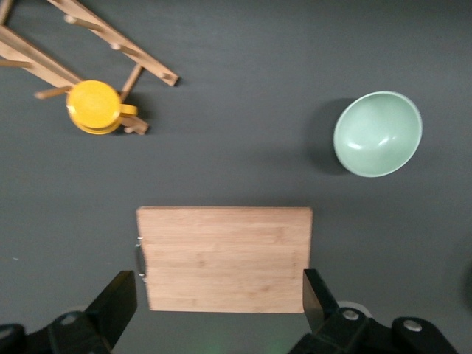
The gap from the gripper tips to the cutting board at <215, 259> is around 41.7 centimetres.
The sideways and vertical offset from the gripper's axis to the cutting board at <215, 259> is 3.5 centimetres to the left and 13.2 centimetres down.
